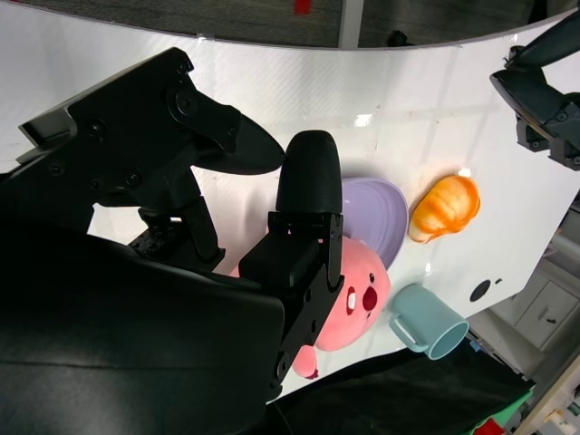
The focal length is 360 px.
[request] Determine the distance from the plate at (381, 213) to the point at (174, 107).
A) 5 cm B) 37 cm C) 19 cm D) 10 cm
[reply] B
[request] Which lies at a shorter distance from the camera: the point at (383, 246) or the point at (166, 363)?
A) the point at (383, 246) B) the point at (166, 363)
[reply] B
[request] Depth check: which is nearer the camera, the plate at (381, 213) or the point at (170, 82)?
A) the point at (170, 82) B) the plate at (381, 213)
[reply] A
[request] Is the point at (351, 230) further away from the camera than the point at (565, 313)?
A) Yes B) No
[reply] B
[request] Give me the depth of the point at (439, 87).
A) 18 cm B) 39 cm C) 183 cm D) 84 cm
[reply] B
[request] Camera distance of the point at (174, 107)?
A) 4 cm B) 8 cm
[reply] B
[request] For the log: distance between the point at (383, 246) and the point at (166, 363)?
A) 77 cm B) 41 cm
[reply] B
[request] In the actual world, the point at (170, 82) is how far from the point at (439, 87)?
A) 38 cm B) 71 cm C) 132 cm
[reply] A
